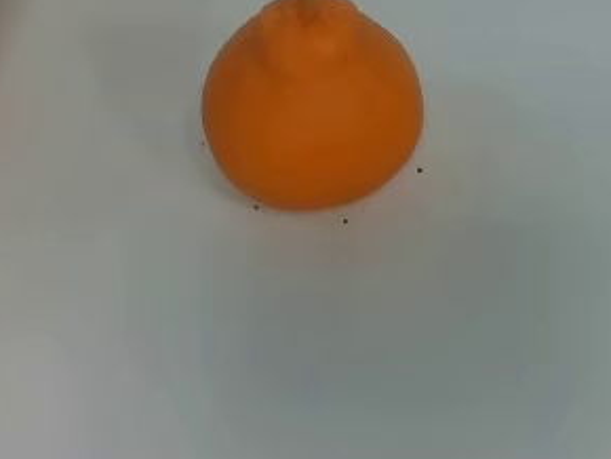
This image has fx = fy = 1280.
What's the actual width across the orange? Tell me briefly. The width of the orange is 81 mm.
